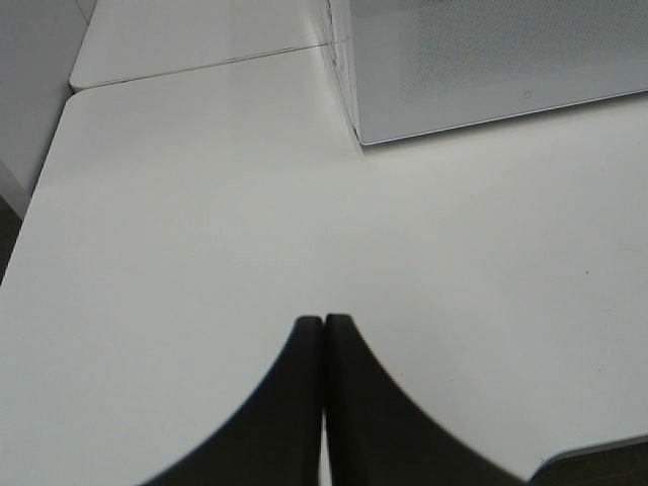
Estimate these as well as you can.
Which is the closer of the two, the point at (550, 443) or the point at (106, 377)? The point at (550, 443).
Distance of the point at (81, 217) from the lens? Close to 543 millimetres.
How much distance separates the camera from the point at (107, 386)? The point at (107, 386) sits about 406 millimetres away.
